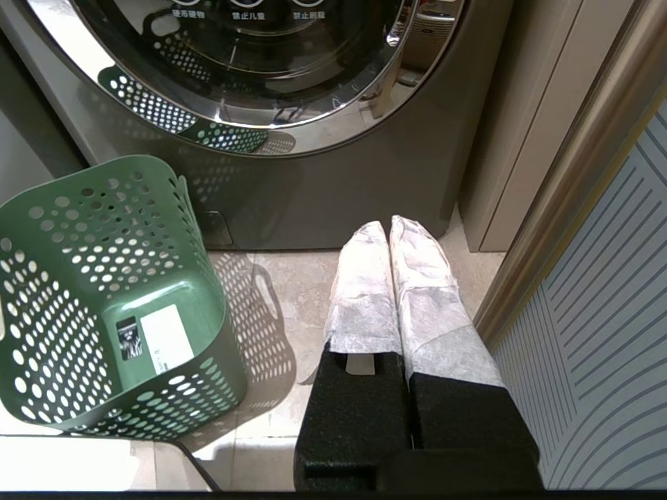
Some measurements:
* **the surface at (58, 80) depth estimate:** 65.2 cm
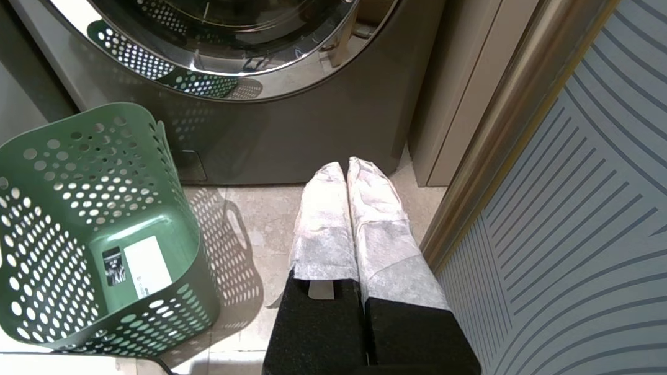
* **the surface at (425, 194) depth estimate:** 95.9 cm
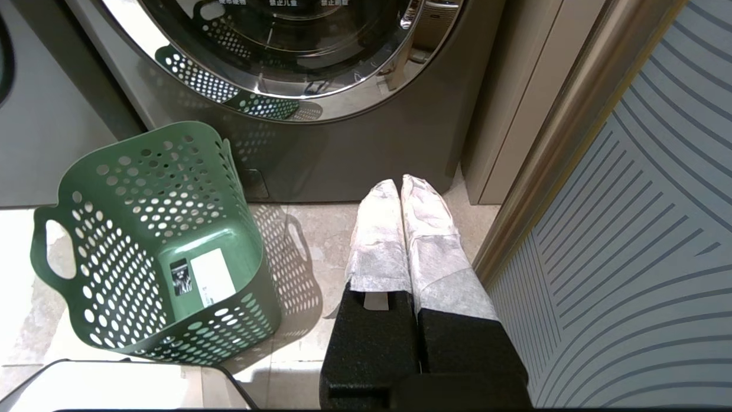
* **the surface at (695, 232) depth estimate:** 21.9 cm
